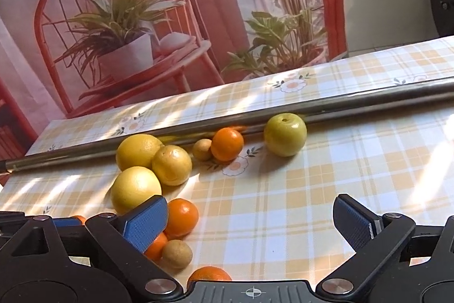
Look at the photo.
Let's figure out how wide the orange at (x=226, y=145) is. Use inches. -> Approx. 1.3 inches.
Which of the yellow-green round fruit at (x=135, y=185) and the orange at (x=226, y=145) is at the greater distance from the camera? -> The orange.
In this picture, how far from the camera is the long metal pole (inches)? -> Approx. 12.8 inches.
Work out how far the yellow-green round fruit at (x=135, y=185) is from the long metal pole at (x=349, y=105). Use inches. -> Approx. 9.7 inches.
